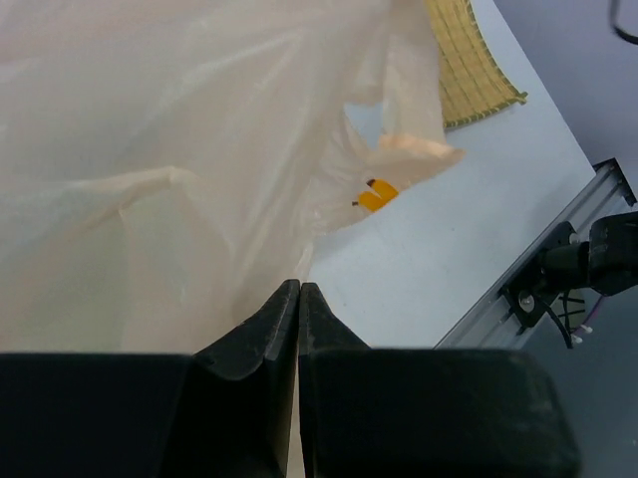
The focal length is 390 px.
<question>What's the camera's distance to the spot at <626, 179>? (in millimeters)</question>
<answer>706</answer>
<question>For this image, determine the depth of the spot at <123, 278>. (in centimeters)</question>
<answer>34.2</answer>
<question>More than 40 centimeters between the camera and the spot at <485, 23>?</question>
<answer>Yes</answer>
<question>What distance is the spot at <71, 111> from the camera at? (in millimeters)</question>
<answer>348</answer>
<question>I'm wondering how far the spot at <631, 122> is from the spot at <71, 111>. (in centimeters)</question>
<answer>81.9</answer>
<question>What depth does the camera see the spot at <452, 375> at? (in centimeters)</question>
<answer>3.3</answer>
